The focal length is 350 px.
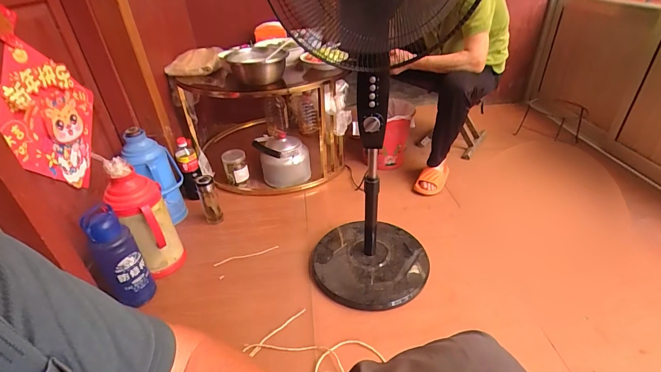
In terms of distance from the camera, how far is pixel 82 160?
102.5 cm

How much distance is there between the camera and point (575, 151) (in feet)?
4.936

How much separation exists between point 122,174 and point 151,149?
0.245 m

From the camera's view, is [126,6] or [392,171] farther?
[392,171]

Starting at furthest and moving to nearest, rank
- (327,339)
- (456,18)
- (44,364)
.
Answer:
1. (327,339)
2. (456,18)
3. (44,364)

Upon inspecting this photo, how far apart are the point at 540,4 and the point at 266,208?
5.011 feet

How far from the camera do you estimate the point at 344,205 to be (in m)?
1.444

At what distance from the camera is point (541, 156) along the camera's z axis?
1560mm

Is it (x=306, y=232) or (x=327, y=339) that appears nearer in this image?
(x=327, y=339)

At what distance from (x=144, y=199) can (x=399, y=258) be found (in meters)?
0.782

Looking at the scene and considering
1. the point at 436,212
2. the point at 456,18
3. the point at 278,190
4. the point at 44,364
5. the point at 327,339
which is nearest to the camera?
the point at 44,364

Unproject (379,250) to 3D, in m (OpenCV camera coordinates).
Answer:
(0.155, 0.207, 1.106)

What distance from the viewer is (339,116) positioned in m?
1.377

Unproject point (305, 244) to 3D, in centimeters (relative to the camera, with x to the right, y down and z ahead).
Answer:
(-8.6, 20.2, 118.7)

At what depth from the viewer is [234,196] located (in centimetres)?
143.0

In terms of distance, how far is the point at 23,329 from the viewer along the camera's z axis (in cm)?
20.1

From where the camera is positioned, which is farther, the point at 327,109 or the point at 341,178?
the point at 341,178

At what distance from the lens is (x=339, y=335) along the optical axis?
90.5 centimetres

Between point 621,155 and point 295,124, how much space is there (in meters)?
1.480

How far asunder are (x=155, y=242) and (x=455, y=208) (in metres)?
1.048

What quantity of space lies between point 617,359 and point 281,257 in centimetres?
92.7

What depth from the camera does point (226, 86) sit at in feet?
4.461

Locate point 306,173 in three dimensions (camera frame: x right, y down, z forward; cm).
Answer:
(-10.1, -5.5, 148.2)
